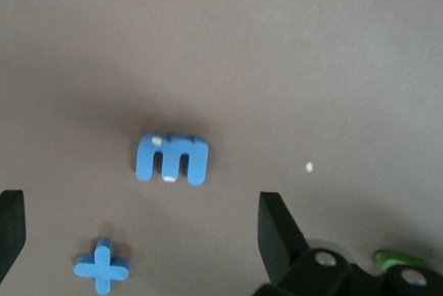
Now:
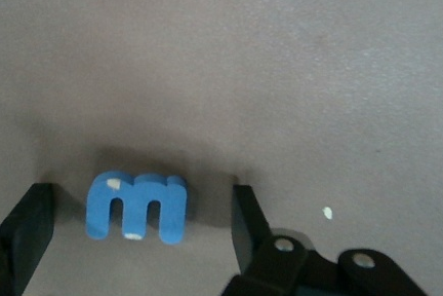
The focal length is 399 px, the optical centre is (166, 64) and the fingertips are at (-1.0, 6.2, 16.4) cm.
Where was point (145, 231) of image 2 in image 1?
[177, 176]
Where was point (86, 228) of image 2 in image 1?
[136, 173]
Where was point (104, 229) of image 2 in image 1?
[148, 173]
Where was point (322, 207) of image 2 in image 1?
[305, 162]
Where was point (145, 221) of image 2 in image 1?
[178, 169]
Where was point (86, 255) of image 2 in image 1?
[135, 192]
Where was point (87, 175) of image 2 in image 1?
[136, 134]
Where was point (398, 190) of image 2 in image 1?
[360, 152]
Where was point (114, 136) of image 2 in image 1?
[155, 106]
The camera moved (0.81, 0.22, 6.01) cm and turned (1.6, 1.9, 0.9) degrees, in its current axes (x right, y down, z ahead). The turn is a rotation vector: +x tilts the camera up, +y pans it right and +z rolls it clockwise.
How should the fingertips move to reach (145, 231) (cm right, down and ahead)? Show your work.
In image 1: (177, 176)
Lens distortion: small
Corrected for the turn = (177, 176) rotated by (-1.6, -1.9, -0.9) degrees = (166, 188)
Shift in y = 188 − 231 = -43 px
Pixels from centre = 188 − 64 = 124 px
Depth = (focal length × move down − pixels from centre × move ahead) ÷ shift = (399 × 0.22 − 124 × 6.01) ÷ (-43) = (87.78 − 745.24) ÷ (-43) = -657.46 ÷ (-43) = 15.3 cm
Right of the camera = (x − centre x) × depth ÷ focal length = (145 − 166) × 15.3 ÷ 399 = -0.8 cm
Down from the camera = (y − centre y) × depth ÷ focal length = (231 − 64) × 15.3 ÷ 399 = 6.4 cm
Offset = (right, down, depth) − fingertips = (-0.8, 6.4, 15.3) − (-1.0, 6.2, 16.4) = (0.2, 0.2, -1.1) cm
Between the fingers? yes
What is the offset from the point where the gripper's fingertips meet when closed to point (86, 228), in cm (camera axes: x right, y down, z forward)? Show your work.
In image 1: (136, 173)
Lens distortion: small
Corrected for the turn = (136, 173) rotated by (-1.6, -1.9, -0.9) degrees = (124, 186)
Shift in y = 186 − 228 = -42 px
Pixels from centre = 186 − 64 = 122 px
Depth = (focal length × move down − pixels from centre × move ahead) ÷ shift = (399 × 0.22 − 122 × 6.01) ÷ (-42) = (87.78 − 733.22) ÷ (-42) = -645.44 ÷ (-42) = 15.4 cm
Right of the camera = (x − centre x) × depth ÷ focal length = (86 − 166) × 15.4 ÷ 399 = -3.1 cm
Down from the camera = (y − centre y) × depth ÷ focal length = (228 − 64) × 15.4 ÷ 399 = 6.3 cm
Offset = (right, down, depth) − fingertips = (-3.1, 6.3, 15.4) − (-1.0, 6.2, 16.4) = (-2.1, 0.1, -1.0) cm
Between the fingers? maybe
